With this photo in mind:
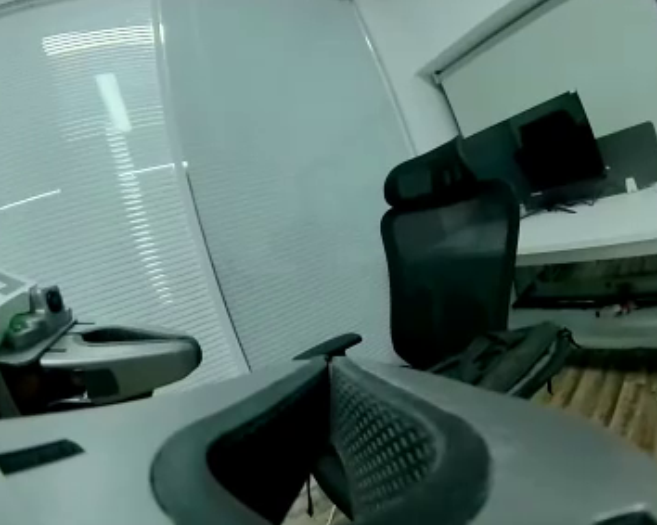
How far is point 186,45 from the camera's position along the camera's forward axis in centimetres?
93.4

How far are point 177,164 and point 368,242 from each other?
0.901 m

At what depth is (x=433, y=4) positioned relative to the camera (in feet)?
4.040

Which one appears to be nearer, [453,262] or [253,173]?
[453,262]

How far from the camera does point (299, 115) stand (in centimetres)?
118.6

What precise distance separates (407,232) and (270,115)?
0.782 metres

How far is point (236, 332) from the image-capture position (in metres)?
1.032

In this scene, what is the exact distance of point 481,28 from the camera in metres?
1.130

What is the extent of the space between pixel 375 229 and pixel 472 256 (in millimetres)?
669

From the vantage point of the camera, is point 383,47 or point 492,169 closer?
point 492,169

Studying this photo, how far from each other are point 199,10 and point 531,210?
1.944 m

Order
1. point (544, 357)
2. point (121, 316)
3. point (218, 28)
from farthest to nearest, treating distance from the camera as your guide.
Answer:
point (218, 28), point (121, 316), point (544, 357)

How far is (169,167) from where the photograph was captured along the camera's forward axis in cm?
92.5

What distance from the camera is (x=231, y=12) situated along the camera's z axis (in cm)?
102.0

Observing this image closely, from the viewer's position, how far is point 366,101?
137.9 centimetres

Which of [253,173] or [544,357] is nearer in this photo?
[544,357]

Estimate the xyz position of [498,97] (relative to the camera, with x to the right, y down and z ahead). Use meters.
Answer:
(1.031, -0.958, 1.345)

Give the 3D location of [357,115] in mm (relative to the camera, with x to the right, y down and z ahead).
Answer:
(154, -769, 1344)

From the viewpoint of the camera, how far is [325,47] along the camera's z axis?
1270mm

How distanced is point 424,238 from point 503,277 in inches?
11.92

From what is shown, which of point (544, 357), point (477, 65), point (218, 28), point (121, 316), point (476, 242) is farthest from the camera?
point (477, 65)

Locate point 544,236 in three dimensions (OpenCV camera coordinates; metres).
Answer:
(0.782, -0.071, 0.869)

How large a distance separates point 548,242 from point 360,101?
1.142 meters
